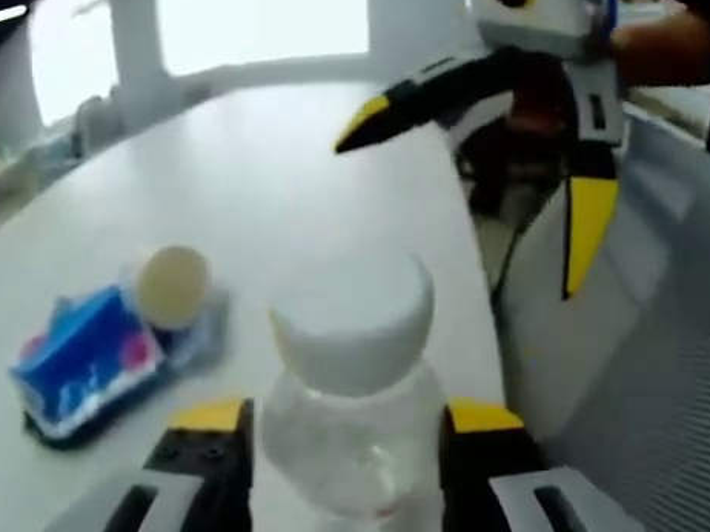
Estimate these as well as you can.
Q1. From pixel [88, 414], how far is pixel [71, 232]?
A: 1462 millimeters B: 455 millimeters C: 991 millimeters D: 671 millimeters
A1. B: 455 millimeters

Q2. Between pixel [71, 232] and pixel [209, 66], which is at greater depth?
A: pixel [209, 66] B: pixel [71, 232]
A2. A: pixel [209, 66]

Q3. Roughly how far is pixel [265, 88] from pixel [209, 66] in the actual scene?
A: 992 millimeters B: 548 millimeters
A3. A: 992 millimeters

